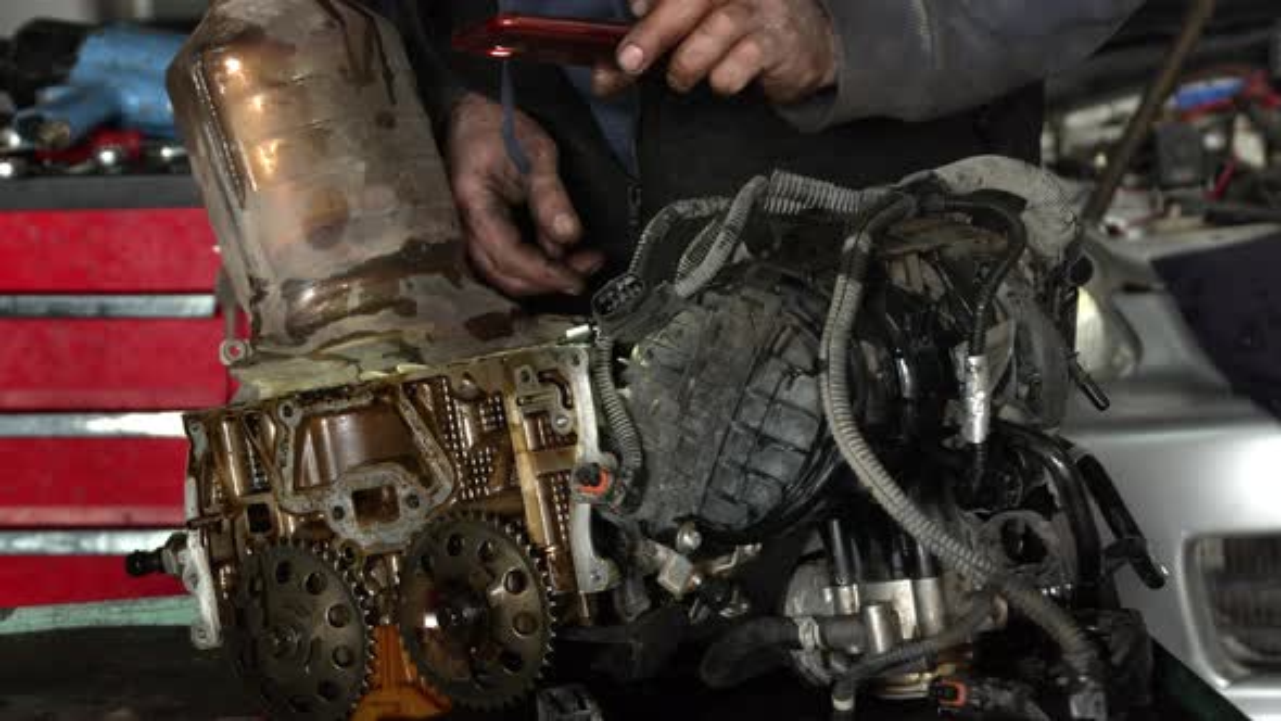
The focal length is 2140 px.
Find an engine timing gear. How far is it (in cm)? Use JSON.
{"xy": [476, 611], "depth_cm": 127.9}
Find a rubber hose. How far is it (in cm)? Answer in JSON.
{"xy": [886, 481], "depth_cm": 117.6}
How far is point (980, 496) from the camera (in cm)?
125.2
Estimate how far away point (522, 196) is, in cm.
158.8
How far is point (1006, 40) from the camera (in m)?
1.378
